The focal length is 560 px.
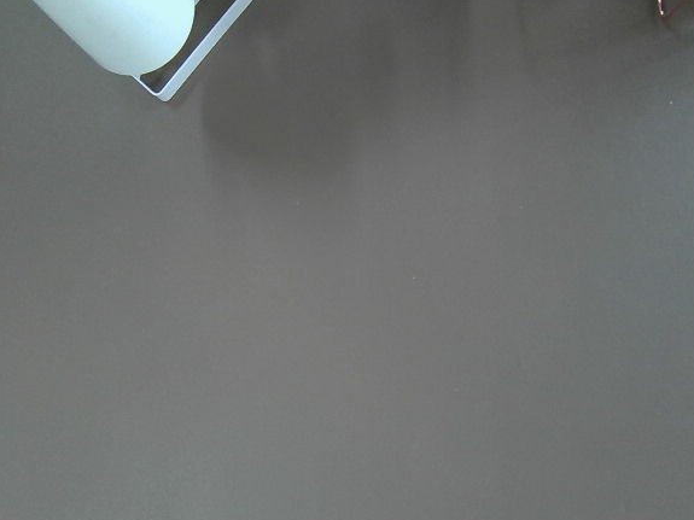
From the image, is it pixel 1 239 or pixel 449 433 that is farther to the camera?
pixel 1 239

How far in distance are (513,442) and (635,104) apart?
240 mm

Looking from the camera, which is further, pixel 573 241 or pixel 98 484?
pixel 98 484

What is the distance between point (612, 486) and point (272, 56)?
0.380m

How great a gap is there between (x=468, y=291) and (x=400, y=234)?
0.202 feet

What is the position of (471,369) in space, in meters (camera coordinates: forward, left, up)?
(0.383, -0.085, -0.075)

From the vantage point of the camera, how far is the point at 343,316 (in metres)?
0.398

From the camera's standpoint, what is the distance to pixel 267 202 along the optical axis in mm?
410

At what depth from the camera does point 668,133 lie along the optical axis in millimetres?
372

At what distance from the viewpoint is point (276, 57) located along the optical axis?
414 millimetres

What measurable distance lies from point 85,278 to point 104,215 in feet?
0.165

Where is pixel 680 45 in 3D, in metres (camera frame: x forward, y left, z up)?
(0.373, -0.220, 0.142)

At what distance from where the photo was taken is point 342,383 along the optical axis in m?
0.396

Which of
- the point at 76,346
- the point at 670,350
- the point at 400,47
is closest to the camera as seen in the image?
the point at 670,350

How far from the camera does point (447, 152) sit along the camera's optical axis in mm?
393

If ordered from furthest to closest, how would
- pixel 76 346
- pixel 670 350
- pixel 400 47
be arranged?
pixel 76 346 > pixel 400 47 > pixel 670 350

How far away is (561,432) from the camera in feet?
1.222

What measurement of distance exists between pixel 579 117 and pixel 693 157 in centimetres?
7.7

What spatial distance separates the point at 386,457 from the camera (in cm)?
38.9

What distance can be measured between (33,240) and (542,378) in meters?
0.392

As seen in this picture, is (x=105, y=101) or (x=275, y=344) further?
(x=105, y=101)

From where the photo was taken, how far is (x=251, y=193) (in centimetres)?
41.2

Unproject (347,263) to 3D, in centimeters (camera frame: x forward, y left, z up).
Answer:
(40.0, 0.0, -0.3)
